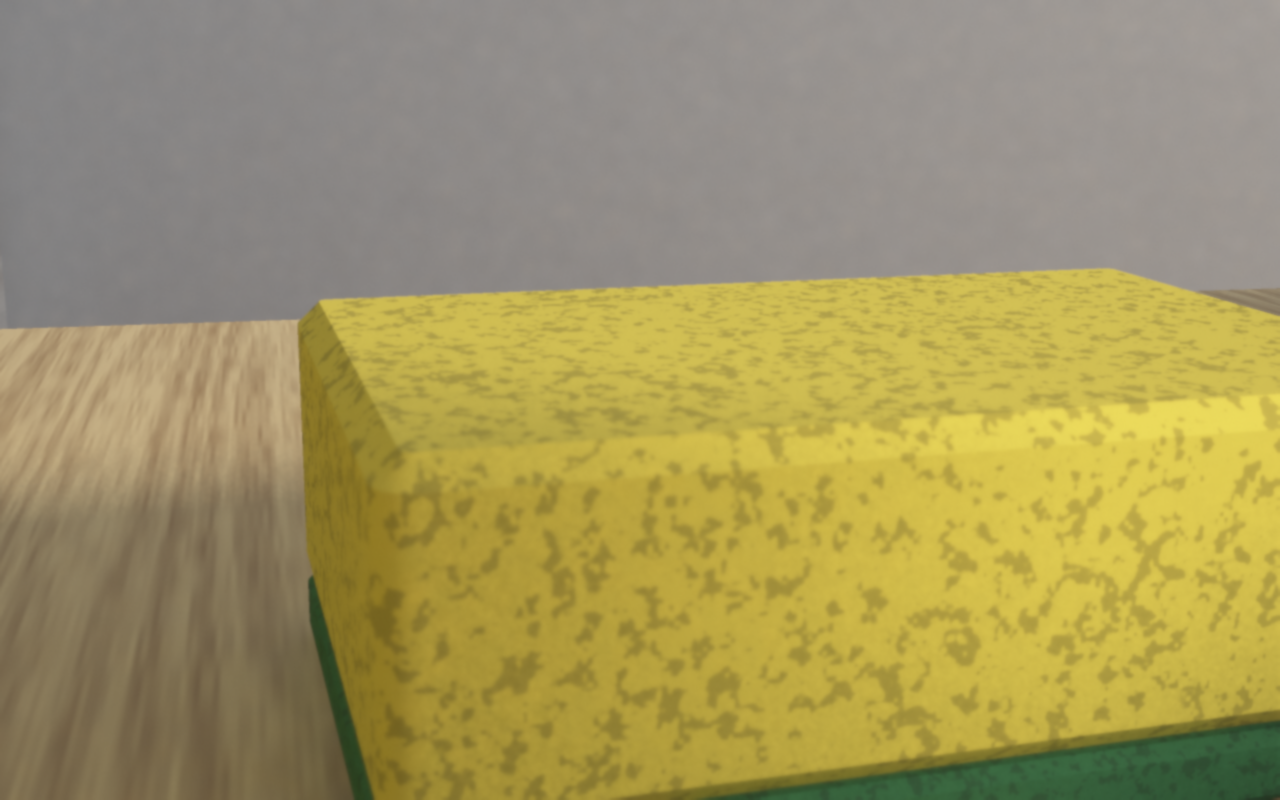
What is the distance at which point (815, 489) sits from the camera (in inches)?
4.03

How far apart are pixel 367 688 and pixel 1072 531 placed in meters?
0.05

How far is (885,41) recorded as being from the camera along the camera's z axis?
9.067 feet

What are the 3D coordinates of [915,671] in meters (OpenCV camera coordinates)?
(0.019, 0.018, 0.108)

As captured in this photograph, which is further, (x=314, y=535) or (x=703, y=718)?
(x=314, y=535)

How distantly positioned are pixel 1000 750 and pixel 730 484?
0.03 metres

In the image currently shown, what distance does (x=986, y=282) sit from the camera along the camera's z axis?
0.518 feet

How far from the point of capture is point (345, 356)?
123 millimetres

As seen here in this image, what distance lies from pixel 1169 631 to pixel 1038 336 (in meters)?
0.03

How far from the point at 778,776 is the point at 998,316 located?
0.05 metres

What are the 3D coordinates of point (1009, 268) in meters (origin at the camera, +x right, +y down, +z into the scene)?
(0.649, -0.231, 2.788)

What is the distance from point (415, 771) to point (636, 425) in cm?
2.6

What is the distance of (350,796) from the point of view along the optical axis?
120 mm

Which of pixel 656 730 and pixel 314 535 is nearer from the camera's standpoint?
pixel 656 730

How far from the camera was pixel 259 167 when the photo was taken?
3.19 meters

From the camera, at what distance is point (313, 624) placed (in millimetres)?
146

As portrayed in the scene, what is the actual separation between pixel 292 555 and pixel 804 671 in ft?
0.27

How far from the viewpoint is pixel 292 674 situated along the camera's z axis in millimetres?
141

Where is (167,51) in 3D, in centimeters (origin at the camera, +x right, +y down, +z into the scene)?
(-95.2, -70.2, 319.6)

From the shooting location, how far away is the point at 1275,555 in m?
0.11
